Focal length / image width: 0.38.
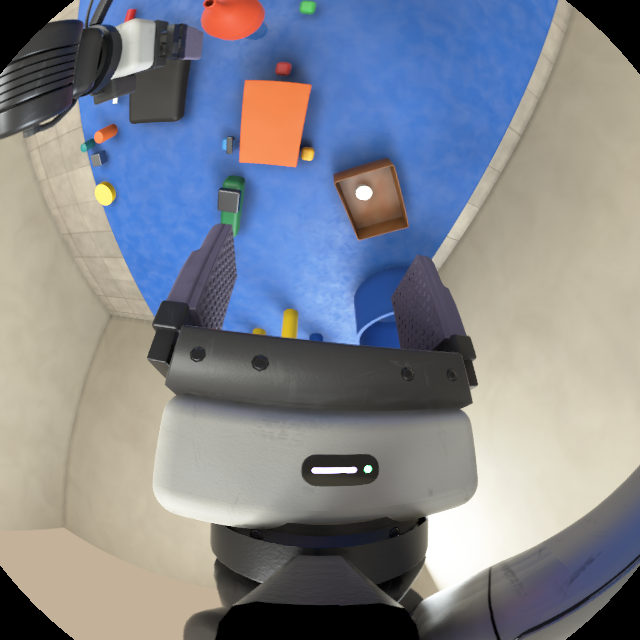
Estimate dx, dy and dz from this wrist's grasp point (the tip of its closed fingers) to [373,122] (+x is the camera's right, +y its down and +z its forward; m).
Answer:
(0.113, -0.391, 0.262)

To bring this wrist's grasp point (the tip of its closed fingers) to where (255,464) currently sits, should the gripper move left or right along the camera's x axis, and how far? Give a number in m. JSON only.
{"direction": "left", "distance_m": 0.016}

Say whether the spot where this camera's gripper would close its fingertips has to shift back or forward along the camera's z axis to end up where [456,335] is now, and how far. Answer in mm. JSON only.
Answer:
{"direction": "back", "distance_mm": 39}

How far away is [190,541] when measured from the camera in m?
1.264

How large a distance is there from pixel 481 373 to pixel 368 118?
138.6cm

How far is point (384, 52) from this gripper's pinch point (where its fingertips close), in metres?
0.517

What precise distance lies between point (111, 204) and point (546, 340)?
5.794ft

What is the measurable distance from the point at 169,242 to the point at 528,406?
1630 mm

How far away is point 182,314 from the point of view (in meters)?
0.072

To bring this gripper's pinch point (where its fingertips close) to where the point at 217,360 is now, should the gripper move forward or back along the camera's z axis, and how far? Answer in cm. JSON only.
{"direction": "back", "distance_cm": 6.7}

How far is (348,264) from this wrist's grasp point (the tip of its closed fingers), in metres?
0.644

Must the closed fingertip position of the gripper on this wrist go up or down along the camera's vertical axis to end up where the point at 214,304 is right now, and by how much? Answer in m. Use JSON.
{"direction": "down", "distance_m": 0.024}

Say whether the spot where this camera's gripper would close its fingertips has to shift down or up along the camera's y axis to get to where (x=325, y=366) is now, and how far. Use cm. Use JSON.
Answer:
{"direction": "down", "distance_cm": 4.3}

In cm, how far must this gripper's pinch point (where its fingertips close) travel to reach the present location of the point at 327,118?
47.1

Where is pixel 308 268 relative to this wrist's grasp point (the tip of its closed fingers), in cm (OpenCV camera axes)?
(-3.8, -13.4, 63.7)

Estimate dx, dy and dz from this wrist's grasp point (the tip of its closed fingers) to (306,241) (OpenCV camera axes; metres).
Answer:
(-0.040, -0.196, 0.548)

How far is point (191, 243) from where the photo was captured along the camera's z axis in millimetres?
661

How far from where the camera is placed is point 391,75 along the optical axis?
293mm

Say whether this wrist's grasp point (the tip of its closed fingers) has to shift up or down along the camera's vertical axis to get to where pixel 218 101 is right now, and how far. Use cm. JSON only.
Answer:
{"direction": "up", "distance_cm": 43.2}

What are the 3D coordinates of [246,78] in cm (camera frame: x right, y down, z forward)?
(-14.8, -48.6, 29.9)
